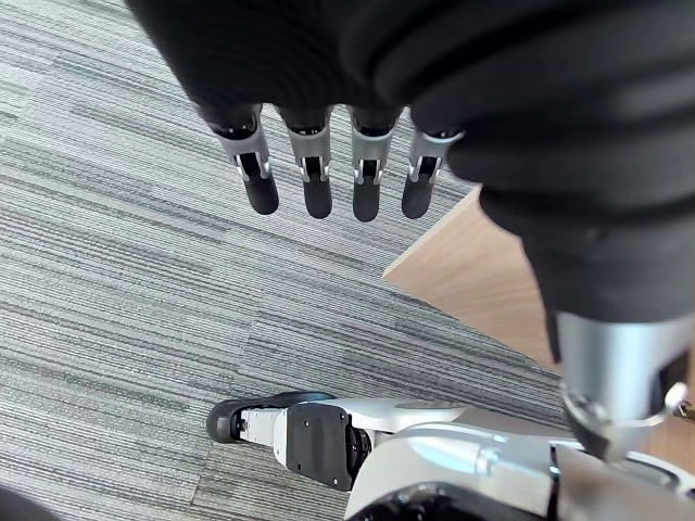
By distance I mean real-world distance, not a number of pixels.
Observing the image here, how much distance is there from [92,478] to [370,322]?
44.3cm

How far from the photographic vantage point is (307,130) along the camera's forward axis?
0.130 m

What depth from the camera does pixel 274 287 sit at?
0.547 meters

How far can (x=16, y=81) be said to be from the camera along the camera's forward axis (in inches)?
21.56

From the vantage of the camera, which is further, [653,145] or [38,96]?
[38,96]

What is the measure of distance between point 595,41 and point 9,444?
680mm

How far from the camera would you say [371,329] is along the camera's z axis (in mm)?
562

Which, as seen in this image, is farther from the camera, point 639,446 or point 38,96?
point 38,96

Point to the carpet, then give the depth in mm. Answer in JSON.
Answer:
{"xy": [108, 271], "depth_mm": 505}

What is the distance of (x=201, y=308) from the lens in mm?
518

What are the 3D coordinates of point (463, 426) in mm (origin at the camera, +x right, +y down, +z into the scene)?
(45, 67, 141)

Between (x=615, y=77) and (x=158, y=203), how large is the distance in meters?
0.629

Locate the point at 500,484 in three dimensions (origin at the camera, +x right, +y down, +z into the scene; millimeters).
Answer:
(49, 74, 114)

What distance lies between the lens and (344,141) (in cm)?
64.1

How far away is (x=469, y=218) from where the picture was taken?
272 millimetres

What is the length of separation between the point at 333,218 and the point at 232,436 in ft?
1.233

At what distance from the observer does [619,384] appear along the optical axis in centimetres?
6.5

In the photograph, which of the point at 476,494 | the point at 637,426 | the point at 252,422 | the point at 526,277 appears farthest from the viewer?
the point at 252,422
